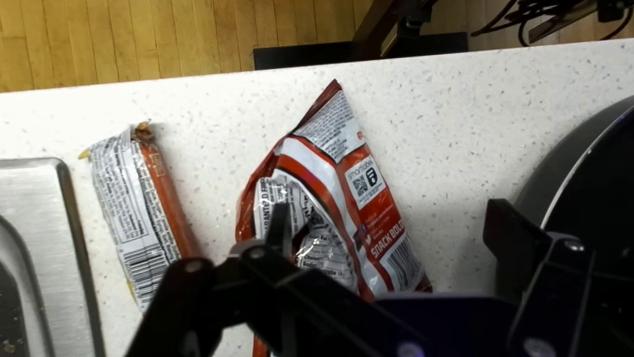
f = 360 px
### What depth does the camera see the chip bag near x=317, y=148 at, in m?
About 0.197 m.

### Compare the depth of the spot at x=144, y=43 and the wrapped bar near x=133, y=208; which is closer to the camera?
The wrapped bar near x=133, y=208.

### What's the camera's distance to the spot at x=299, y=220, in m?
About 0.192 m.

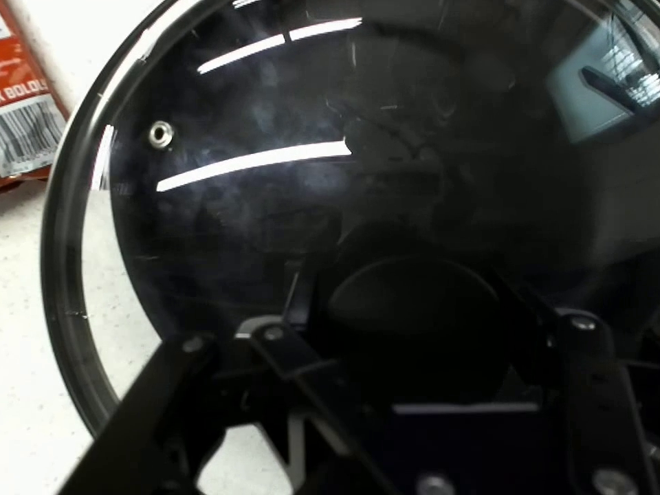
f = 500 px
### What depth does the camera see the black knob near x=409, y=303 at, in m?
About 0.149 m.

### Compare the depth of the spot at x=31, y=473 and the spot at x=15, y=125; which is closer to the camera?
The spot at x=15, y=125.

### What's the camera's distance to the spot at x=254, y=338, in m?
About 0.118 m.

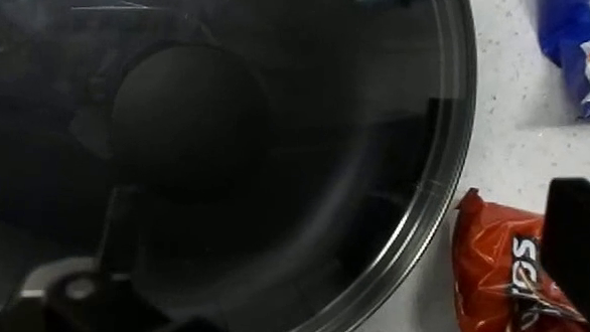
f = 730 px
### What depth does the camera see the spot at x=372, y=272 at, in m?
About 0.371 m.

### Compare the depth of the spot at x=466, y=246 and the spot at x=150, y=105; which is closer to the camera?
The spot at x=150, y=105.

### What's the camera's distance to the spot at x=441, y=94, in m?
About 0.364 m.

